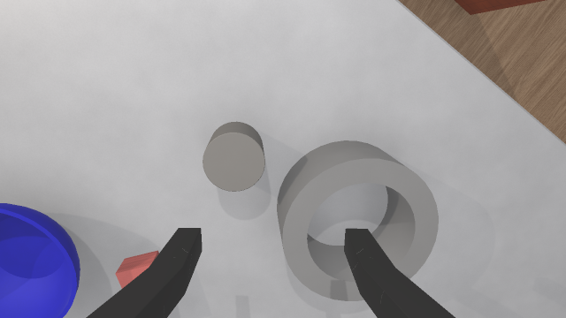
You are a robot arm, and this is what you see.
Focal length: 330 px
Input: In terms of distance from the camera, does the cylinder seen at (234,157) exceed the bowl seen at (35,265)?
Output: No.
Input: In this picture, how far from the camera is the surface at (428,247) (inches)? Just the number.
Output: 9.3
Input: How far is the surface at (43,79) from where the picture was taken (inches)? Just the number.
Output: 8.8
Input: i need the depth for the surface at (470,312)
Give it in inches. Just the number.
Output: 12.6
Input: Based on this photo, what's the distance between the cylinder seen at (234,157) and the bowl seen at (35,265) (inches)? Just the number.
Output: 7.4
